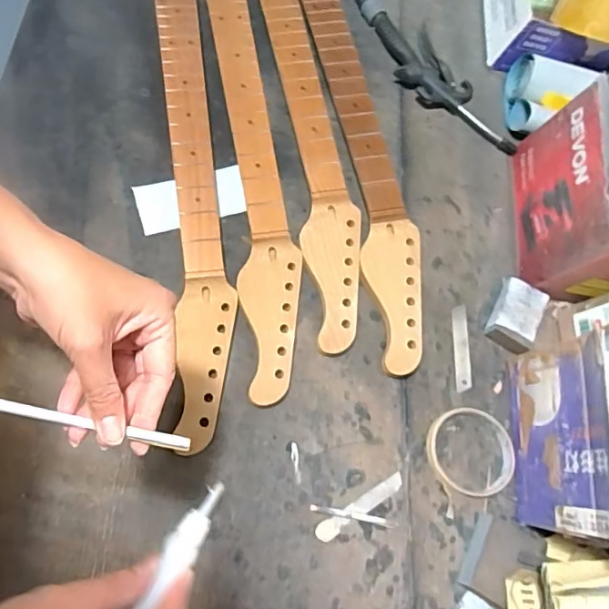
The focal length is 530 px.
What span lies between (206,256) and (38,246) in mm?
282

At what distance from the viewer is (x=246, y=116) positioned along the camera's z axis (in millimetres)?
627

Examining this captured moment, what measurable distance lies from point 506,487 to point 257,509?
0.816 feet

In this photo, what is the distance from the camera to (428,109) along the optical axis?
710mm

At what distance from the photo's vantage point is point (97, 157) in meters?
0.602

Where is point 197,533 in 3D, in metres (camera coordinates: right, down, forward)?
(-0.068, 0.140, 0.335)

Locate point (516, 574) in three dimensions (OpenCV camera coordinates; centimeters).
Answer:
(18.6, 24.1, 53.8)

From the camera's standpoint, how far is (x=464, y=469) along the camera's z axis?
593 mm

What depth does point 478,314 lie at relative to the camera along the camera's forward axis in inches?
25.15

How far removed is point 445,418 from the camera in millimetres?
596

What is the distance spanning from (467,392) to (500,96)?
401 millimetres

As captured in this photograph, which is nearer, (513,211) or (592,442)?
(592,442)

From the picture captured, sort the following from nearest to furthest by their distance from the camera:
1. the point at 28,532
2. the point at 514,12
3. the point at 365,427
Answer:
1. the point at 28,532
2. the point at 365,427
3. the point at 514,12

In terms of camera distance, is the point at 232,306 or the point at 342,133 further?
the point at 342,133

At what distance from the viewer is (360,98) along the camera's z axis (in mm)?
668

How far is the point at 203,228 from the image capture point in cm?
57.8

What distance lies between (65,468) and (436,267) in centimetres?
46.0

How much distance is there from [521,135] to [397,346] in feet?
1.097

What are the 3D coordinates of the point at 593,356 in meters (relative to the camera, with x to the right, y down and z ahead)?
(0.241, 0.041, 0.499)

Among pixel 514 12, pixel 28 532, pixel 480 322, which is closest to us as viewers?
pixel 28 532

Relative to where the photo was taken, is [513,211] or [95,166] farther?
[513,211]

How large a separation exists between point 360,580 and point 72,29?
2.379ft

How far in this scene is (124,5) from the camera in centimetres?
66.7
